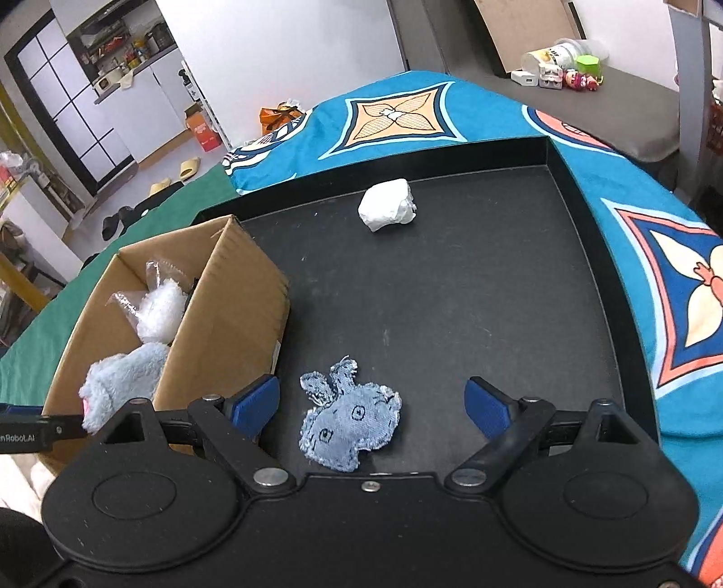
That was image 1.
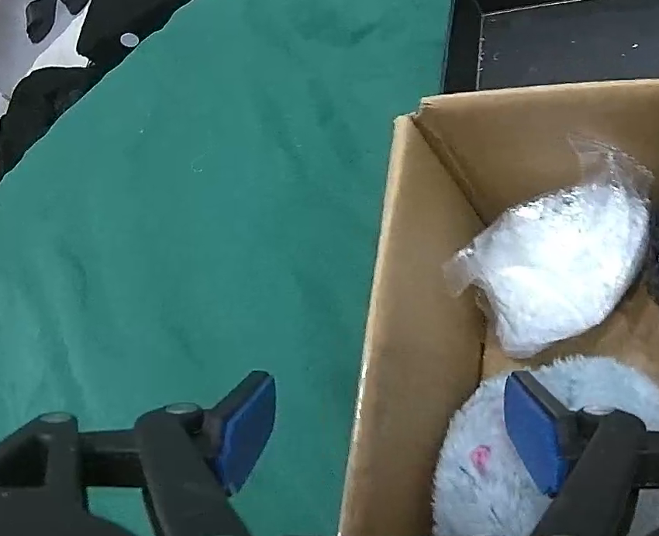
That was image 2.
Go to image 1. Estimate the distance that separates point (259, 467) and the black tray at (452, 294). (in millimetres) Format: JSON {"result_mm": 191}
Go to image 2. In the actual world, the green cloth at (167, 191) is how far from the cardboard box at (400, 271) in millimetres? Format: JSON {"result_mm": 246}
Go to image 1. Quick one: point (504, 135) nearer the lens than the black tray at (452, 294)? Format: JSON {"result": false}
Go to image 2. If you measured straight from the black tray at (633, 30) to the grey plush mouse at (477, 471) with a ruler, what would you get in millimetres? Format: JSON {"result_mm": 215}
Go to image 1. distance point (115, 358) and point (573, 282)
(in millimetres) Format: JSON {"result_mm": 337}
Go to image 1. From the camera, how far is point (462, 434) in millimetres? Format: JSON {"result_mm": 175}
